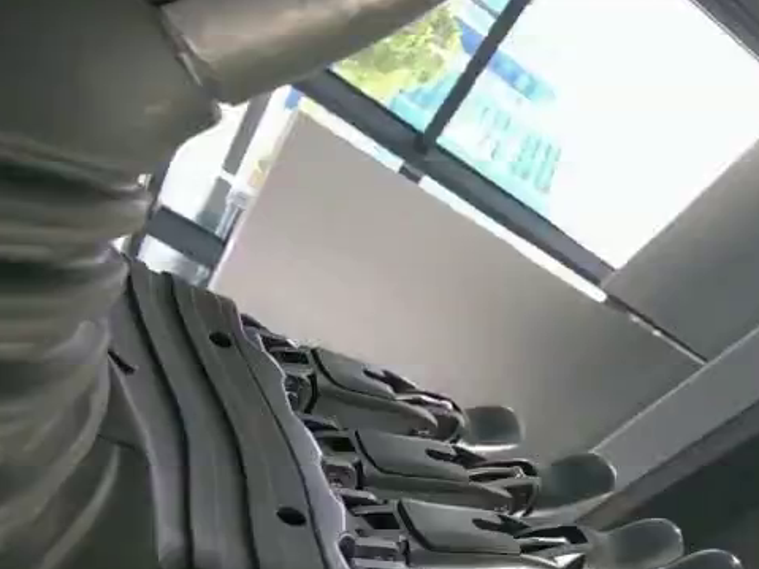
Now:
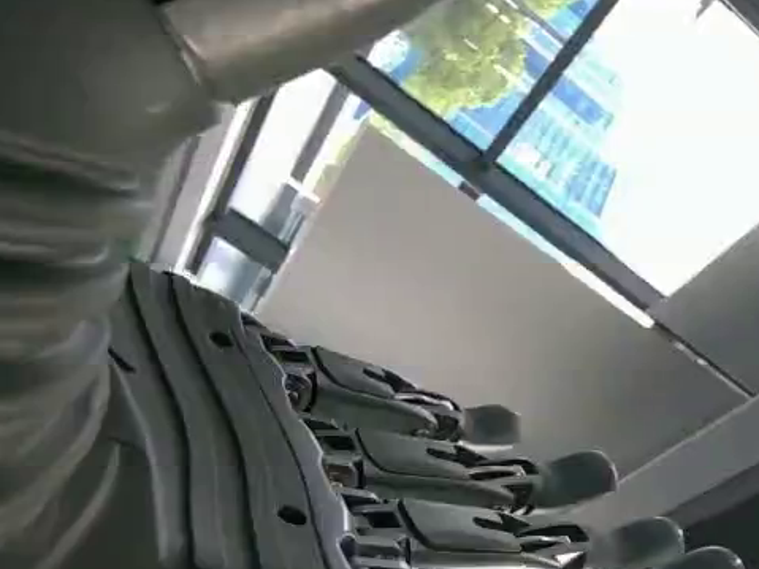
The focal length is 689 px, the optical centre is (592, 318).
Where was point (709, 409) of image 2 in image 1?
[665, 378]
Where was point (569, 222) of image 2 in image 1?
[514, 200]
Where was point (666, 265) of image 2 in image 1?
[613, 239]
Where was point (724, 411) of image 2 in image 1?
[681, 379]
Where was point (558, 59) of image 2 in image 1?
[492, 33]
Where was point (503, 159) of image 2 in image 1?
[443, 139]
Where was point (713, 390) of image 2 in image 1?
[669, 359]
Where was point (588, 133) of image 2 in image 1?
[530, 110]
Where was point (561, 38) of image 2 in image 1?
[495, 13]
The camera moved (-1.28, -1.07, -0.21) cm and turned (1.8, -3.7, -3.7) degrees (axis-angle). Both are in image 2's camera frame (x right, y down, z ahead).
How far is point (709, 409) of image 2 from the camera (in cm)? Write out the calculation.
Match in image 1: (665, 378)
Lens distortion: small
Without the rotation = (665, 378) rotated by (-1.8, 3.7, 3.7) degrees = (706, 407)
Disparity in x = 706 - 709 = -3 px, too small to triangulate
Depth by eye: about 358.5 cm
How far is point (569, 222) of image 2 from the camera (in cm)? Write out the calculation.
Match in image 1: (514, 200)
Lens distortion: small
Without the rotation = (514, 200) rotated by (-1.8, 3.7, 3.7) degrees = (566, 219)
Disparity in x = 566 - 569 = -3 px, too small to triangulate
Depth by eye: about 338.7 cm
